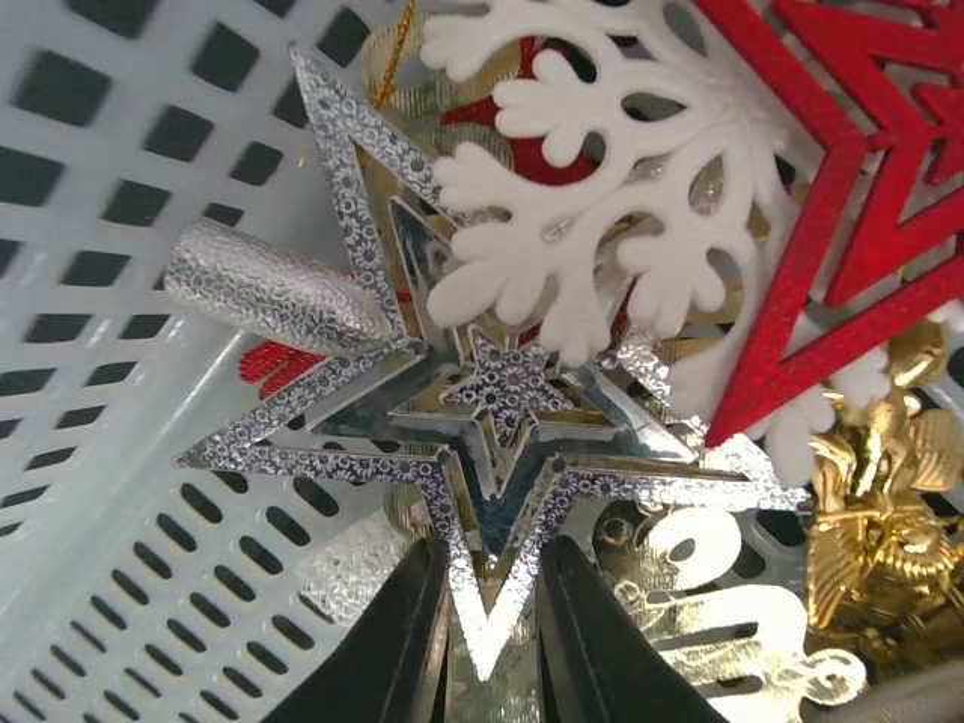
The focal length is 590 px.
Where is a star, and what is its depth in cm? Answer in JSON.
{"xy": [506, 384], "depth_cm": 8.4}
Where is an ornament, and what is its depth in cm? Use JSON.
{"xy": [690, 625], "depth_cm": 10.0}
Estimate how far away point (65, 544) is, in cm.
12.0
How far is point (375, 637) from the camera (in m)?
0.062
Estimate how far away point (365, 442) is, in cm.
8.8
